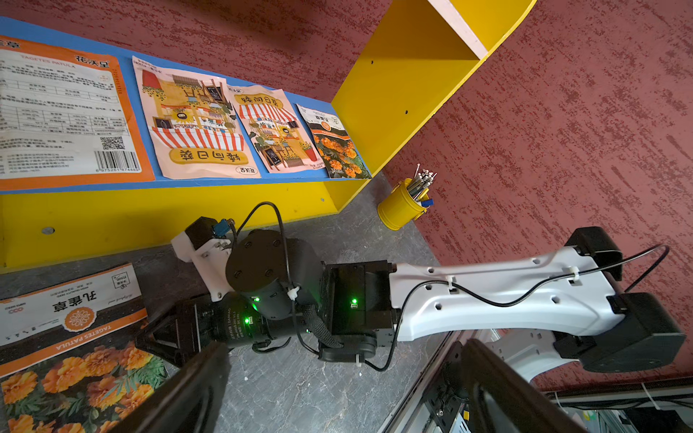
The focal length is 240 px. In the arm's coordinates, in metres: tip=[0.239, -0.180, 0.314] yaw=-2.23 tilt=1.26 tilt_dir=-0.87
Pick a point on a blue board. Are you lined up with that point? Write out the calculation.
Blue board: pixel (99, 48)
Where the gripper would land, going straight down: (232, 400)
Offset right in the picture ≈ -0.250 m
Offset up in the picture ≈ 0.306 m
Picture right, in the arm's axes = (cos(yaw), sin(yaw)) = (cos(-2.23), sin(-2.23)) = (-0.612, -0.790)
Picture up, in the arm's axes = (-sin(yaw), cos(yaw)) = (0.790, -0.612)
Move = offset right × picture right + offset up × picture up = -0.250 × (-0.612, -0.790) + 0.306 × (0.790, -0.612) = (0.395, 0.010) m
New position = tip + move = (0.239, -0.180) + (0.395, 0.010) = (0.634, -0.170) m
Length of the move = √(0.395² + 0.010²) = 0.395 m
Lined up (within 0.02 m)? 0.395 ≥ 0.02, so no
